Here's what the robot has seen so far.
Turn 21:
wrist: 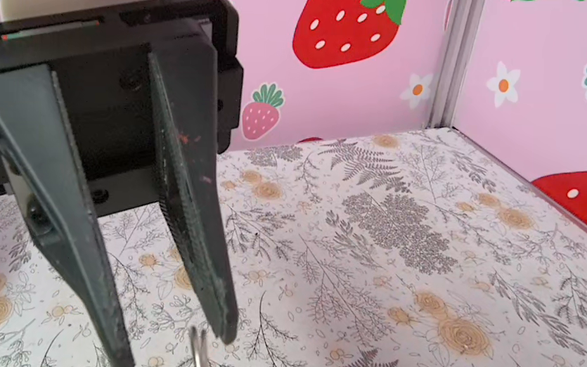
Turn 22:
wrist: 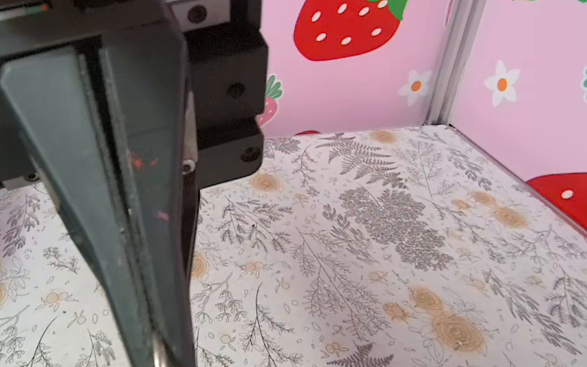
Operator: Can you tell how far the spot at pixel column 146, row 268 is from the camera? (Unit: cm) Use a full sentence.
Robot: The camera is 9.5 centimetres from the spot at pixel column 146, row 268.
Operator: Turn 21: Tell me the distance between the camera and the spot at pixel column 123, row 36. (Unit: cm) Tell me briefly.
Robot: Approximately 14.2 centimetres.
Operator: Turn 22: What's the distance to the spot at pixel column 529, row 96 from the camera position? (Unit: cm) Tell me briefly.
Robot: The depth is 73.8 centimetres.
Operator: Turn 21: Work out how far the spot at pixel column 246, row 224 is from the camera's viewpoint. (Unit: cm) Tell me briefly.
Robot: 57.9 centimetres, roughly.
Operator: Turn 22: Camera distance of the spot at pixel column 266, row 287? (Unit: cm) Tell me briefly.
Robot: Close to 48.7 centimetres.
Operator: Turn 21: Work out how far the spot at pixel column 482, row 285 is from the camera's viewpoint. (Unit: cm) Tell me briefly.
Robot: Its depth is about 53.8 centimetres.
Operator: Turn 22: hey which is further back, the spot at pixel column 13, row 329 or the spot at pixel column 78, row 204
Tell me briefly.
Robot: The spot at pixel column 13, row 329.
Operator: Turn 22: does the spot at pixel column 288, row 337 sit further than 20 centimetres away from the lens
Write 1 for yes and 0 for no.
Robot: 1
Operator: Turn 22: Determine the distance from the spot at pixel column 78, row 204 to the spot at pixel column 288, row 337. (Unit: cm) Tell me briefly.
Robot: Estimated: 36.9 centimetres.
